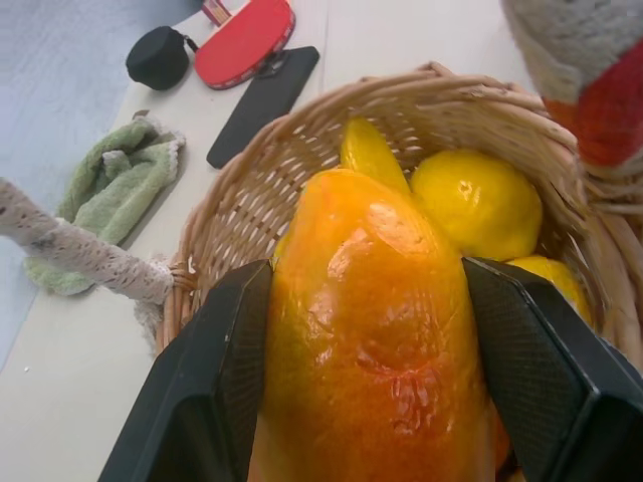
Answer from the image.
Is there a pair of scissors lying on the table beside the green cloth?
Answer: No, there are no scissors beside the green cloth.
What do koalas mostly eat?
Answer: Koalas mostly eat eucalyptus leaves.
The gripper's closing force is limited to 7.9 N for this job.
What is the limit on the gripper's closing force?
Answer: The closing force is limited to 7.9 N.
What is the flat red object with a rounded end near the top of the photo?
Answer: It looks like a red table tennis paddle.
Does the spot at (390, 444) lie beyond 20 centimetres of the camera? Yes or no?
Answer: No
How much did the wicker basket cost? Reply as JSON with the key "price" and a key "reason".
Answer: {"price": null, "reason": "The photo doesn't show what the basket cost, so I can't tell."}
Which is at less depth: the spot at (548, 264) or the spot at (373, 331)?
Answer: spot at (373, 331)
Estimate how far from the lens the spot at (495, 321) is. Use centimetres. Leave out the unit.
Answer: 8.0
